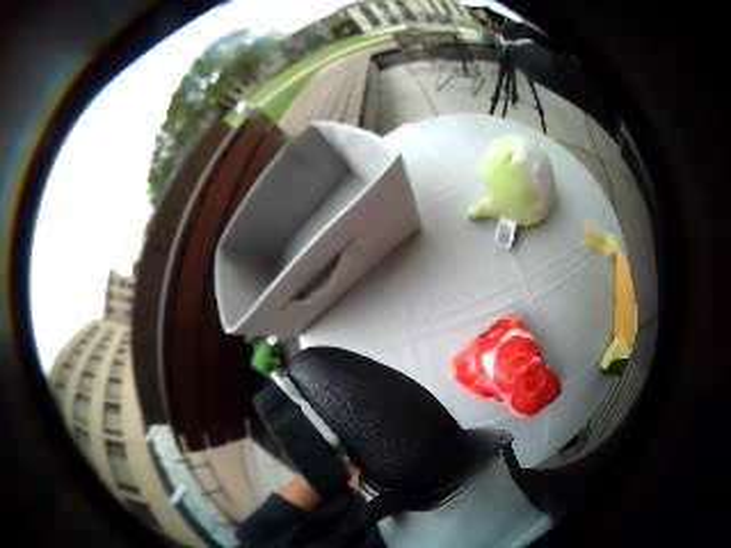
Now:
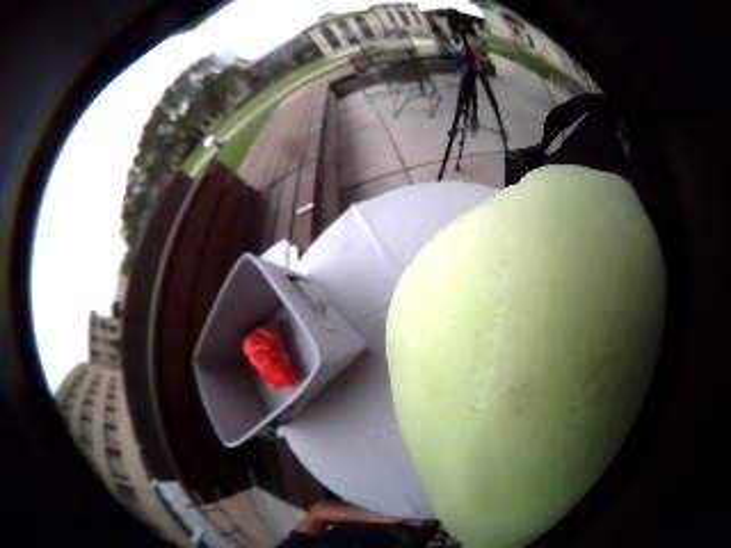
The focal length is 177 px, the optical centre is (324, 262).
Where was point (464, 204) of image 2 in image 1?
[506, 130]
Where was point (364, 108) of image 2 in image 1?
[406, 80]
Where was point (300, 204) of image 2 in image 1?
hidden
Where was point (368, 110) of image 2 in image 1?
[411, 82]
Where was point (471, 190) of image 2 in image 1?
[516, 124]
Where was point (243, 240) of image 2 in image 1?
hidden
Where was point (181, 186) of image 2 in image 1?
[218, 132]
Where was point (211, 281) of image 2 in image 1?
hidden
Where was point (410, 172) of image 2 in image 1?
hidden
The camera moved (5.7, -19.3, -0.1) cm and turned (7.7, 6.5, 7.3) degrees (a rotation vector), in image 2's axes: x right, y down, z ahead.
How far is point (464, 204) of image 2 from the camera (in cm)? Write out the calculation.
Same point in image 1: (506, 130)
Lens distortion: too large to triangulate
Depth by eye ≈ 29.1 cm
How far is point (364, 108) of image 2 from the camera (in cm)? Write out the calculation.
Same point in image 1: (406, 80)
Lens distortion: too large to triangulate
Depth by eye ≈ 205.7 cm
